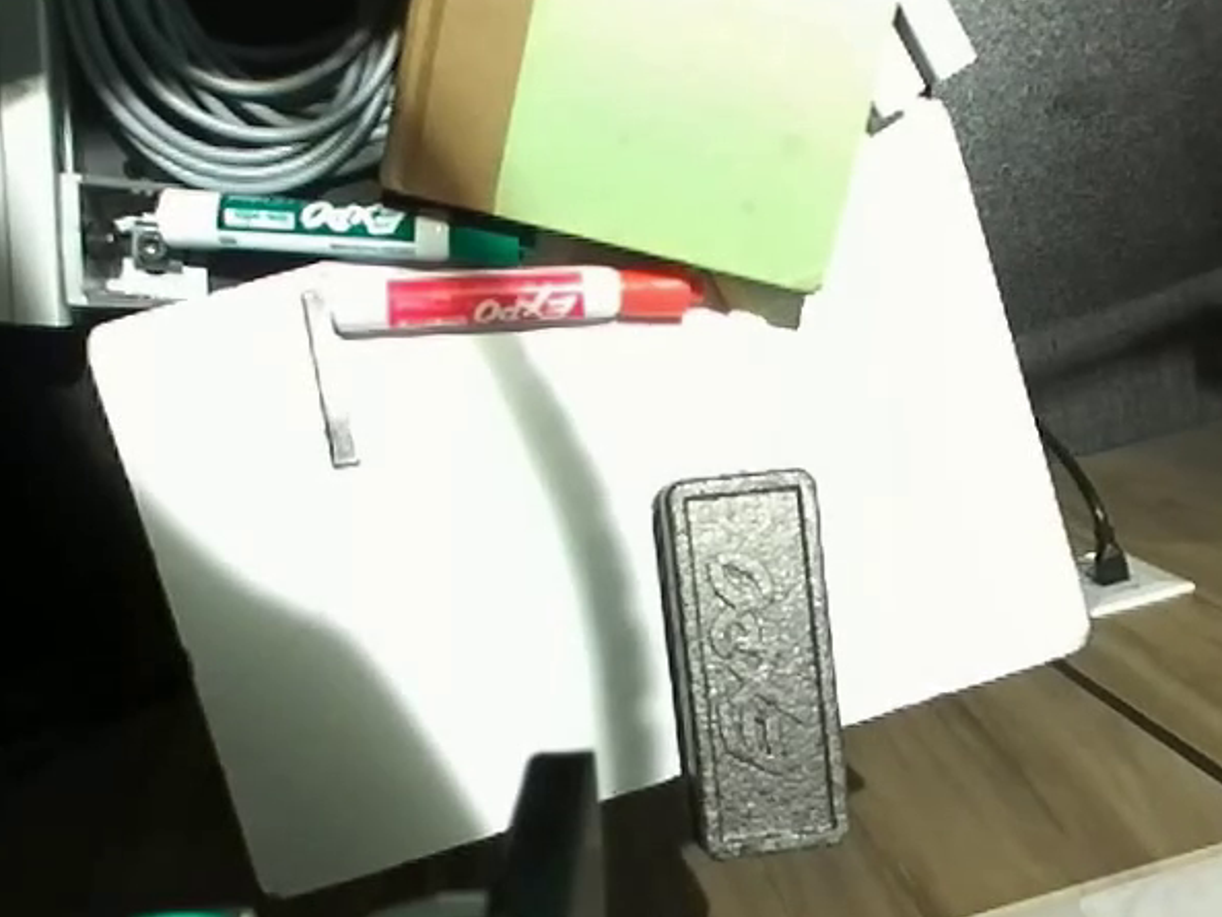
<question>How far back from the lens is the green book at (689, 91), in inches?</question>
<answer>approx. 19.1 inches</answer>
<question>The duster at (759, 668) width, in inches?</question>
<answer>approx. 2.2 inches</answer>
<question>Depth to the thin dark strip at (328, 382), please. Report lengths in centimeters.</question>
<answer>approx. 49.9 centimeters</answer>
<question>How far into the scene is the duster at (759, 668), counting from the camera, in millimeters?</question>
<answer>approx. 508 millimeters</answer>
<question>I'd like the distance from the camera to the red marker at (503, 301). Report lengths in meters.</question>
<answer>approx. 0.497 meters</answer>
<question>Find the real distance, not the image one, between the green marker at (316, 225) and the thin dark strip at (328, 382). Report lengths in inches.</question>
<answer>approx. 2.0 inches</answer>
